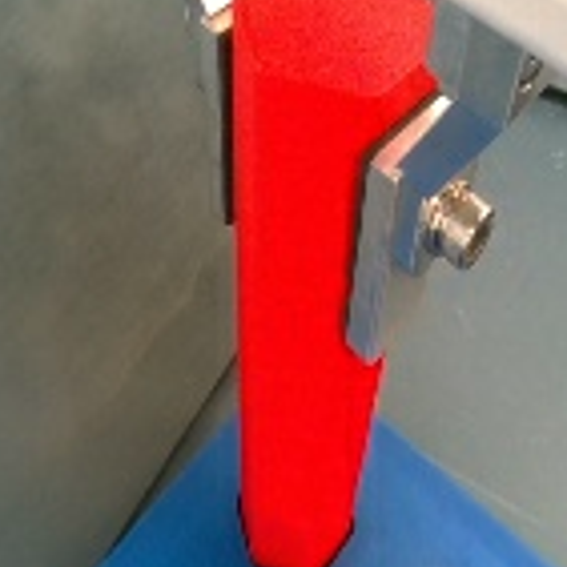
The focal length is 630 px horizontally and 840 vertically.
[request] Tell which is farther away: the point at 363,231 or the point at 150,536.
[reply] point at 150,536
[request] How far apart, point to point, are the point at 22,484 and the point at 275,114? Give it in cm. Digits only.
[reply] 18.1
[request] Estimate how far from the lens the point at 22,484 is. Give it in cm. Digits only.
[reply] 24.7
[request] How far off is the point at 347,178 from whoever took this picture? Give it in cm. Digits only.
[reply] 13.2
[request] Taking 8 cm as the threshold, is the point at 275,114 beyond it from the camera? True or false?
[reply] true
[request] 43 cm: is the point at 375,508 farther than that from the camera? True or false?
[reply] false
[request] Depth reading at the point at 456,408? Give it in cm. Digits only.
[reply] 31.5
[request] How far do you reckon the point at 456,408 is from the point at 347,178? Give it in cm. Digits only.
[reply] 20.7
